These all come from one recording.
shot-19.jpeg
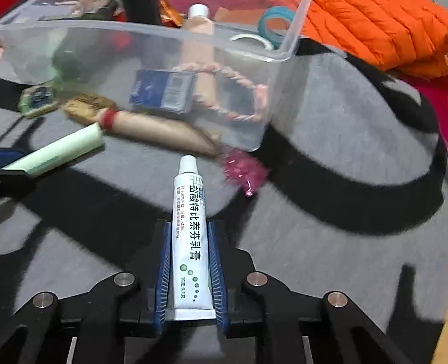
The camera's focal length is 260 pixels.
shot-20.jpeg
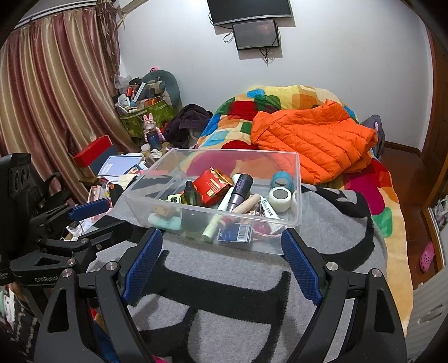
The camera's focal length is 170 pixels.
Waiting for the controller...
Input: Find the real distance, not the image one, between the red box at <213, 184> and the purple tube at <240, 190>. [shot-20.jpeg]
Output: 5.5 cm.
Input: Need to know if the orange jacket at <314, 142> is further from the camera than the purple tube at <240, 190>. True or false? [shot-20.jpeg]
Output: True.
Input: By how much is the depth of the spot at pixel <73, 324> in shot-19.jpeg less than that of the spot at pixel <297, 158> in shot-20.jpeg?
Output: 20.7 cm.
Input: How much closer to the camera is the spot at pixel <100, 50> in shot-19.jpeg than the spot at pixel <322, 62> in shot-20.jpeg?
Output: 99.9 cm.
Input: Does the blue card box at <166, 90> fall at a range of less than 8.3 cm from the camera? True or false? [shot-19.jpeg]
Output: False.
